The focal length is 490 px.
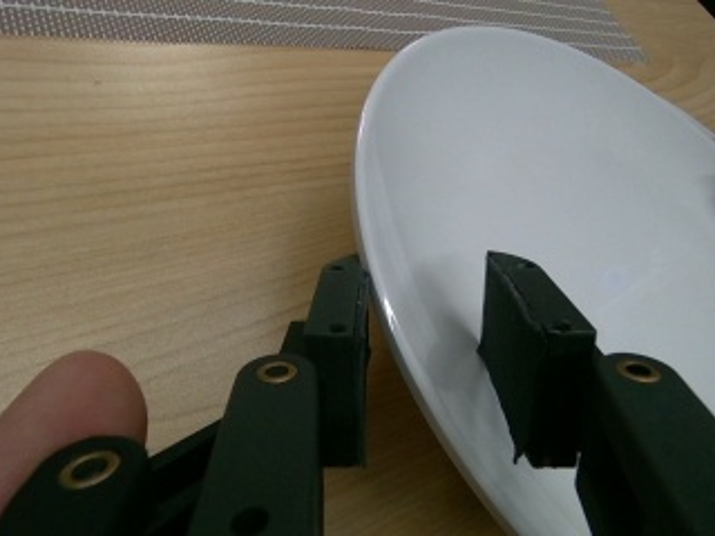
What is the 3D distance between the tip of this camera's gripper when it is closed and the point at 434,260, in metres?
0.020

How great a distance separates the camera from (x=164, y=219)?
137 millimetres

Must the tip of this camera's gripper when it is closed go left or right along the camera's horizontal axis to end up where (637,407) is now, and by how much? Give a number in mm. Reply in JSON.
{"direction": "right", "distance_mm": 18}

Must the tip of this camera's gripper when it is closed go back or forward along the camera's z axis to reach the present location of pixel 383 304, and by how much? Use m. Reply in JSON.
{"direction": "back", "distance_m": 0.018}

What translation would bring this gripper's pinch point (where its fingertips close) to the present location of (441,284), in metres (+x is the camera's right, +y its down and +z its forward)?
(0.005, -0.002, 0.012)

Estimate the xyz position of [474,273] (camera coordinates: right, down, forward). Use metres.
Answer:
(0.034, 0.002, 0.137)

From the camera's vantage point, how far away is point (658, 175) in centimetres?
19.4

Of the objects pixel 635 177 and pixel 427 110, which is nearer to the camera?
pixel 427 110

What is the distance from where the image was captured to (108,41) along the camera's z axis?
0.161 metres

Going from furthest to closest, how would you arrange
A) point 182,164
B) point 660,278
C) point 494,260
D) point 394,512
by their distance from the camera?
point 660,278 → point 182,164 → point 394,512 → point 494,260

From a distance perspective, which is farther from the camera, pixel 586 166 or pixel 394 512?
pixel 586 166

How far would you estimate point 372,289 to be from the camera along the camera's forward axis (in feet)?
0.312

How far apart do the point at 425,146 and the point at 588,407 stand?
0.099 m

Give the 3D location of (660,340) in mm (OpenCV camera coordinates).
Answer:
(107, 26, 165)

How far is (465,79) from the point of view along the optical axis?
0.164 metres

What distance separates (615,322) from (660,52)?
29.4cm

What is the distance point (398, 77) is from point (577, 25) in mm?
245

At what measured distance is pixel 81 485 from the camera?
0.171 ft

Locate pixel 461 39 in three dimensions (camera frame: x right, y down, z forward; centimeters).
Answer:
(3.6, -7.8, 16.3)

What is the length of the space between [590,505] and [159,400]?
0.092m

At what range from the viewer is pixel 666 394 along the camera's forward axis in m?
0.060

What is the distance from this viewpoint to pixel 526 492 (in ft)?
0.281

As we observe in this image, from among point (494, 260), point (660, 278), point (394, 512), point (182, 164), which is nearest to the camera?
point (494, 260)

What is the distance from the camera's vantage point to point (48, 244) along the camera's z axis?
12.3cm

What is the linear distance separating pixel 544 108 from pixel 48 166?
0.166 m

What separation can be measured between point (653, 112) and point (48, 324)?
227 millimetres
